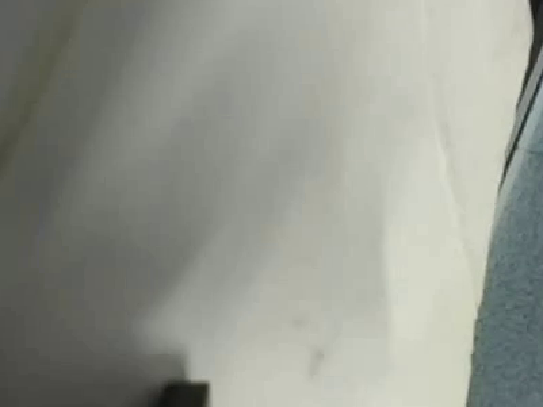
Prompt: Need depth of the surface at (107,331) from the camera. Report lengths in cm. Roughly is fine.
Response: 13 cm

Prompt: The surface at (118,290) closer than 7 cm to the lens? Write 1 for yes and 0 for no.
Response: 0

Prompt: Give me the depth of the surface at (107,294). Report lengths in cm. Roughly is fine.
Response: 13 cm

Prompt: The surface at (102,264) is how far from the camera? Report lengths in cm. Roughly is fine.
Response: 13 cm

